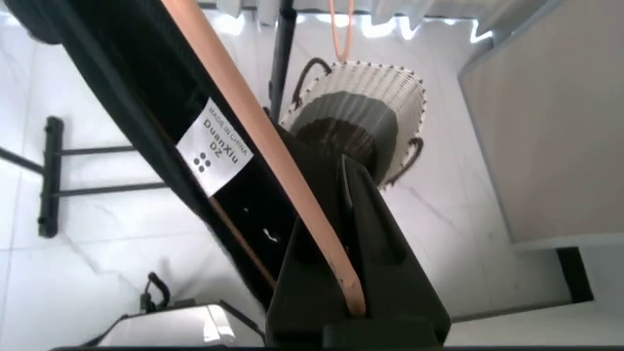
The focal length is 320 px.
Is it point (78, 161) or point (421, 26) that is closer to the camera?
point (78, 161)

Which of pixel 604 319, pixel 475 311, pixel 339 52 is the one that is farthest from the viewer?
pixel 339 52

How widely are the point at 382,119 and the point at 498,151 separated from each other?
0.60 m

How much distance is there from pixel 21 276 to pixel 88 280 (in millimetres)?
185

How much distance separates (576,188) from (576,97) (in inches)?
11.72

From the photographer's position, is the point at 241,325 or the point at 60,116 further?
the point at 60,116

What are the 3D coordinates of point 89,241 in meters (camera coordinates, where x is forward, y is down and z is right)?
(1.006, 0.210, -0.708)

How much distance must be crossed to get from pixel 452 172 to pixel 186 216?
105.2cm

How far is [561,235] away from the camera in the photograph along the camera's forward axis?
1.08 meters

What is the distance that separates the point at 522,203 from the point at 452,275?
15.36 inches

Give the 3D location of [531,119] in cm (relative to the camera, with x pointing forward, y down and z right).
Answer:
(114.8, -20.8, 81.7)

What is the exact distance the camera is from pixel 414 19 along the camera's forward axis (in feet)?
4.60

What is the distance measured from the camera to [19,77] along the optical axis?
1.10 metres

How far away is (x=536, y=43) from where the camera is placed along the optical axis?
1.11m

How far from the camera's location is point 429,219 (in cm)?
123.5

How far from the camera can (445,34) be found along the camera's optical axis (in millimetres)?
1490

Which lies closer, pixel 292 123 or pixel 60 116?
pixel 292 123

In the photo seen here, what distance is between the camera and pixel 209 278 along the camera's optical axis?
41.05 inches

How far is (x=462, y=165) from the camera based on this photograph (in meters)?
1.32

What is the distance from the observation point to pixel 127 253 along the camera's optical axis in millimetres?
1017

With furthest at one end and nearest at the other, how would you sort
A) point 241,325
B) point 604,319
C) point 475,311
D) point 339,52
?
1. point 339,52
2. point 475,311
3. point 604,319
4. point 241,325

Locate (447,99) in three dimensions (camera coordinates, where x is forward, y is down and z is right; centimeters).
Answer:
(139.9, -33.9, 61.1)

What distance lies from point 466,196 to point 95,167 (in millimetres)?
1398
